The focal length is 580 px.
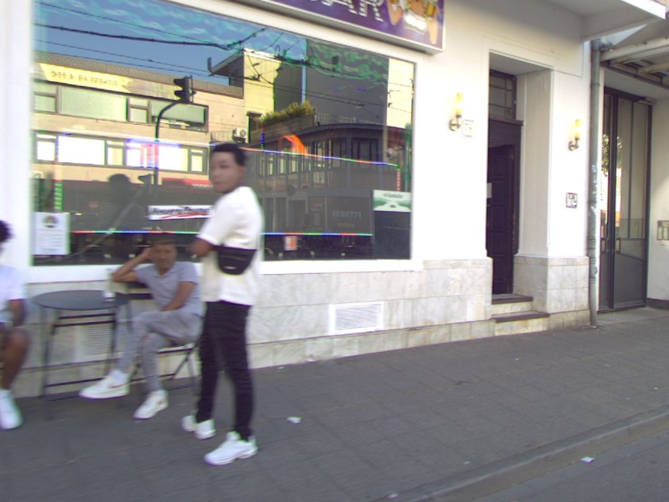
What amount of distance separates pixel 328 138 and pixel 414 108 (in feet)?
9.20

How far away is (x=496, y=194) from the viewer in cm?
813

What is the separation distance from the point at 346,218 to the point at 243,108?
5982mm

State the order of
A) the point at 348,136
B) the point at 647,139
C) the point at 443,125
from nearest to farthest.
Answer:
the point at 443,125 → the point at 348,136 → the point at 647,139

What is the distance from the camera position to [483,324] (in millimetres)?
6745

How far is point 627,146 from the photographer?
400 inches

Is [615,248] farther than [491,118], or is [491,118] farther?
[615,248]

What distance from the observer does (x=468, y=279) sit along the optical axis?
22.0 ft

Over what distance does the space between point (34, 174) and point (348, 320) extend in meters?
2.95

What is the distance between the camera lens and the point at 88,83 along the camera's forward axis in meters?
9.45

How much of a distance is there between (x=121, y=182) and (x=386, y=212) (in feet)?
8.39

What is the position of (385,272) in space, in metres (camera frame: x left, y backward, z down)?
(-0.55, -6.10, 0.22)

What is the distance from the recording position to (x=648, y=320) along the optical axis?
27.2ft

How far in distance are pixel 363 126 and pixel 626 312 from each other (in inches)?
202

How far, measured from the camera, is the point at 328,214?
227 inches

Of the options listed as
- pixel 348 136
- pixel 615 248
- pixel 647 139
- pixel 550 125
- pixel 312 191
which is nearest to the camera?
pixel 312 191

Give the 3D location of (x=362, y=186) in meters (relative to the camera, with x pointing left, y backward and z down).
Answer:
(-0.30, -5.97, -0.64)

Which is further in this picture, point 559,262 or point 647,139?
point 647,139

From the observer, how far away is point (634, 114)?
9414 millimetres

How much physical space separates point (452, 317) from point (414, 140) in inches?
78.7

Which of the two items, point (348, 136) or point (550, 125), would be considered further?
point (348, 136)

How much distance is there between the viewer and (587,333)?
7.24m

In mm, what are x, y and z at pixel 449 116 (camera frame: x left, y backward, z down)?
(-1330, -6516, -1487)
